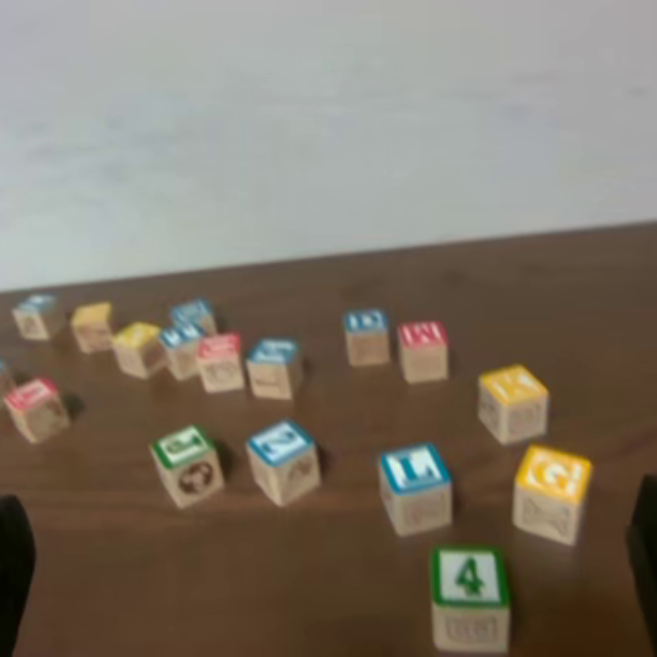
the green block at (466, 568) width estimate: 0.031 metres
